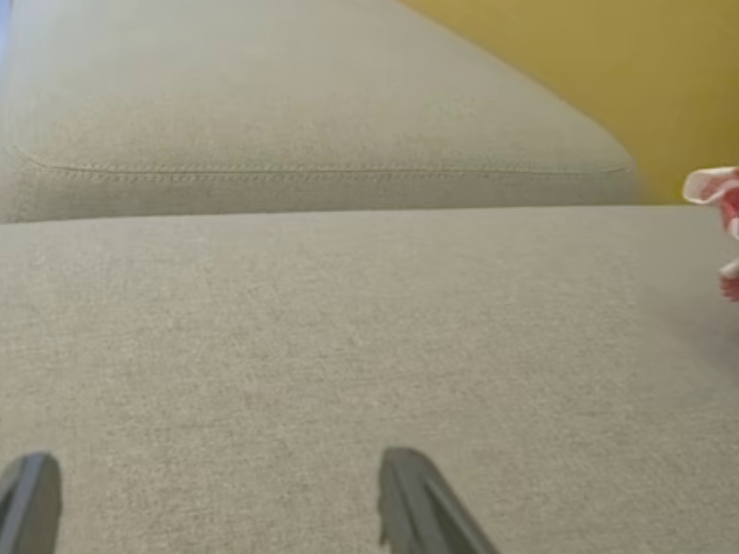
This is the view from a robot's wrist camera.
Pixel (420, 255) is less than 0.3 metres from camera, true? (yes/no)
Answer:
No
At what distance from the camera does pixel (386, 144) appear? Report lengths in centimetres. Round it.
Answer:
68 centimetres
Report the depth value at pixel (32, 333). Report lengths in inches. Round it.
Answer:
12 inches
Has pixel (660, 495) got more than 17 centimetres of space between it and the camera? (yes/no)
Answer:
Yes
